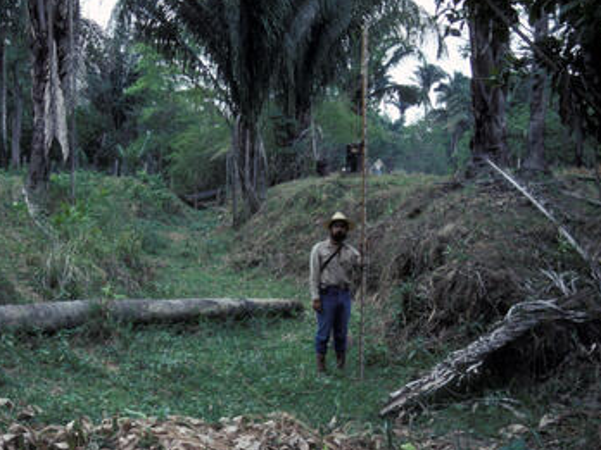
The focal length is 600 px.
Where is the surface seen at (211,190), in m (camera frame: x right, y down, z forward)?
(-4.29, -1.65, 28.48)

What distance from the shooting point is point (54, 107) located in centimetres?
886

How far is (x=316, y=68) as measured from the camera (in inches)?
704

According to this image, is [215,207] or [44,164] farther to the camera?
[215,207]

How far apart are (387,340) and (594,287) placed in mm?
2194

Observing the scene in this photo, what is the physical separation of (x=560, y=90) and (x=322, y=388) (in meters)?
3.29

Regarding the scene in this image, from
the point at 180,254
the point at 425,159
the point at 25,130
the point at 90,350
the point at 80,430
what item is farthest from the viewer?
the point at 425,159

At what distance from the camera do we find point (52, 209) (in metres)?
9.94

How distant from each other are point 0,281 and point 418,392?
16.5 ft

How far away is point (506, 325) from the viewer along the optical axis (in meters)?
5.24

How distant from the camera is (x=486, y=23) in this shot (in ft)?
13.4

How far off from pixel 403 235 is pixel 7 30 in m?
9.12

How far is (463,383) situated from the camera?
16.9 feet

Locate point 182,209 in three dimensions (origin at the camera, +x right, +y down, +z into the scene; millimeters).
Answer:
(-4149, -541, 20632)

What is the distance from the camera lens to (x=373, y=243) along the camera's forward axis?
31.5 feet

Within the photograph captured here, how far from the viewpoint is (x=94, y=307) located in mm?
6851

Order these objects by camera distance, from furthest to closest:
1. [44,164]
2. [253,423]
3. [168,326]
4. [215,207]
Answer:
[215,207] → [44,164] → [168,326] → [253,423]

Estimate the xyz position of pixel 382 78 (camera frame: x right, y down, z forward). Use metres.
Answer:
(4.28, -7.88, 33.25)

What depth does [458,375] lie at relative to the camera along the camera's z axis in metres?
5.03

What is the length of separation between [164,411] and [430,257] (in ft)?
14.1

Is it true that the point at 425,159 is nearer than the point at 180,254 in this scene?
No

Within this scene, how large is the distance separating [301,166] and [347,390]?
548 inches

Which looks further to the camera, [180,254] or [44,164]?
[180,254]
